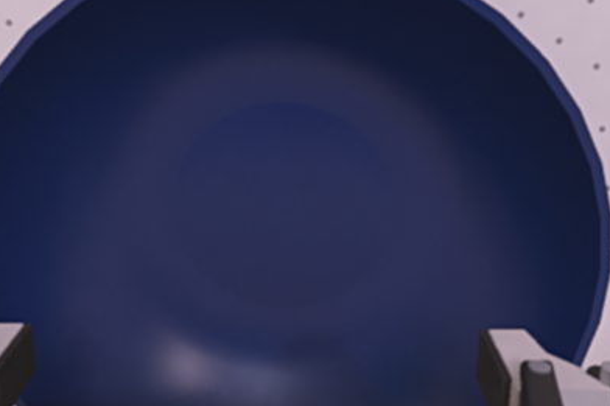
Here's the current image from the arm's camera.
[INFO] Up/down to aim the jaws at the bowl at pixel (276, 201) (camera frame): up
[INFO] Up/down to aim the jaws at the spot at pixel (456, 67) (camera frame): up
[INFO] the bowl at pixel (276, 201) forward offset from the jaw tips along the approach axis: 7.1 cm
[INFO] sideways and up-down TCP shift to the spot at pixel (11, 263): left 7.6 cm; up 0.3 cm
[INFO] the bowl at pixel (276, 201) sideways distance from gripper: right 0.3 cm
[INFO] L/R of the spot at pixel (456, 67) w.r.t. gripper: right
